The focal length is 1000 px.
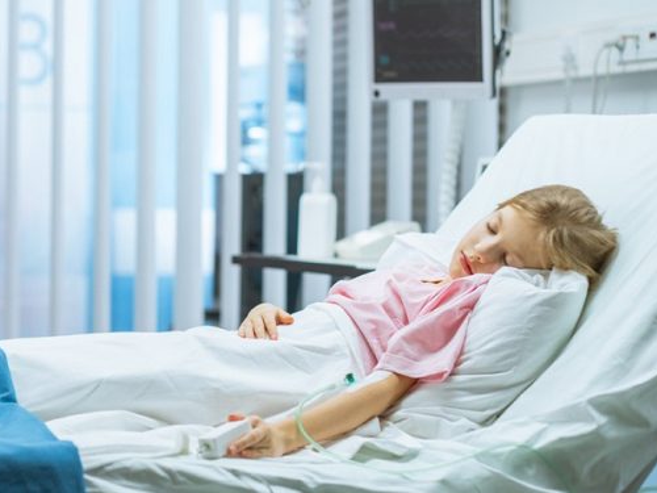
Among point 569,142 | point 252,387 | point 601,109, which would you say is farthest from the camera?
point 601,109

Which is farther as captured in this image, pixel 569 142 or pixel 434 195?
pixel 434 195

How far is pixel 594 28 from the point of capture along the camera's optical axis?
7.98 feet

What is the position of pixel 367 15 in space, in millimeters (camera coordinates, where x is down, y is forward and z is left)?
(-567, 2459, -95)

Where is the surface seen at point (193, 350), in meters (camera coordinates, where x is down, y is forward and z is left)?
(0.15, 1.47, 0.20)

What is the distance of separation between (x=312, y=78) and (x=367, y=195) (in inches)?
14.3

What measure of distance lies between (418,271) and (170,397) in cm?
54

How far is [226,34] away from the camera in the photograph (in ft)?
8.80

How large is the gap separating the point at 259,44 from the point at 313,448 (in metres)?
1.67

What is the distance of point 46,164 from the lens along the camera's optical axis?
256 centimetres

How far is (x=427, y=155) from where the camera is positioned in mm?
2902

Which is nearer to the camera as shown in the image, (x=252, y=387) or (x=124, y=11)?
(x=252, y=387)

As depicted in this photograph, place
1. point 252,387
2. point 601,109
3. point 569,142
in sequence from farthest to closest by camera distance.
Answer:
point 601,109 → point 569,142 → point 252,387

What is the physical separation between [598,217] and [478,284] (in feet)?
0.72

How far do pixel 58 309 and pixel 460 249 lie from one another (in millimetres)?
1300

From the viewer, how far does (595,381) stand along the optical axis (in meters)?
1.34

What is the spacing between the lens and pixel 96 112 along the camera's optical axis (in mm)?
2557

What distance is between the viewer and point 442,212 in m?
2.48

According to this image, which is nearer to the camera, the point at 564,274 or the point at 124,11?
the point at 564,274

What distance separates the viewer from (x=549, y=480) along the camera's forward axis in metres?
1.28

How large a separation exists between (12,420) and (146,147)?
4.95 ft

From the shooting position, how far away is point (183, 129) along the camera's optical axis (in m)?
2.63

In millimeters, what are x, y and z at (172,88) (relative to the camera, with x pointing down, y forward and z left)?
(-426, 2675, 420)
